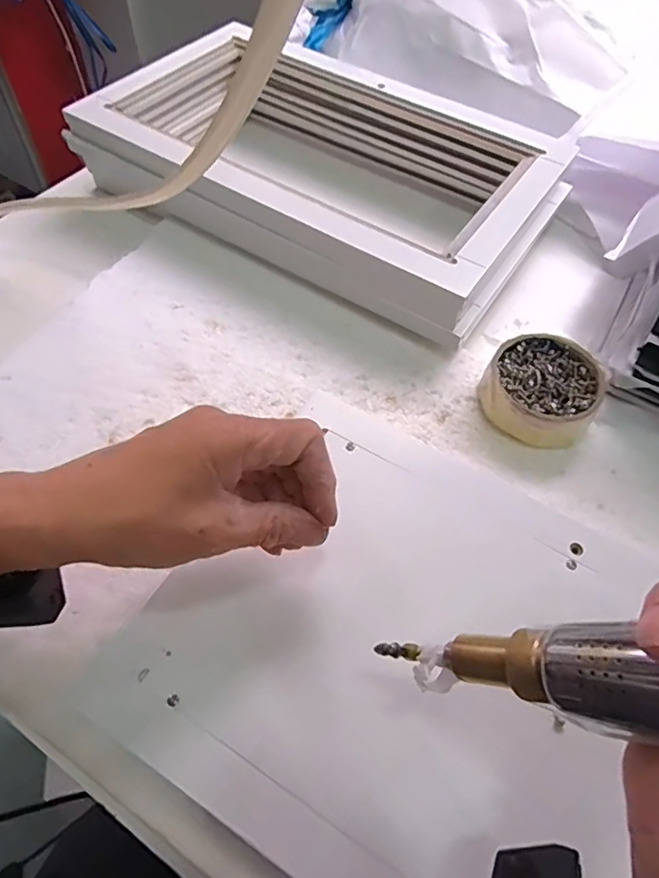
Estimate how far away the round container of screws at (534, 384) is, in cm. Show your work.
Edge pixels: (489, 361), (592, 422)
Real size ≈ 9.1 cm
Apparent size = √((592 − 489)² + (422 − 361)²) = 120 px
Focal length ≈ 540 px
Distance from the camera = focal length × real size / apparent size = 540 × 9.1 / 120 = 41.0 cm
